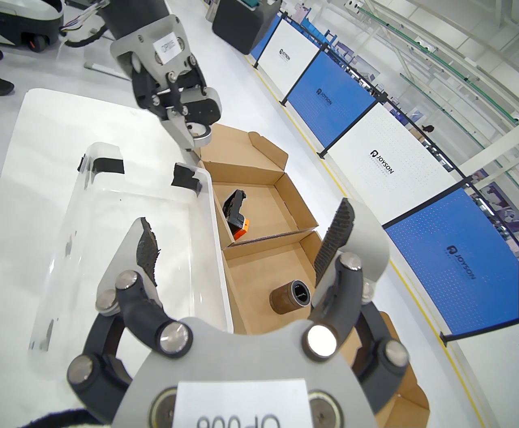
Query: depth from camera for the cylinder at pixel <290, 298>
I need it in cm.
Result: Roughly 36.5 centimeters.
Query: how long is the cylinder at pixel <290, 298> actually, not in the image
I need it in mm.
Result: About 83 millimeters.
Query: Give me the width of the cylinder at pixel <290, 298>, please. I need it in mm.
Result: Around 50 millimeters across.
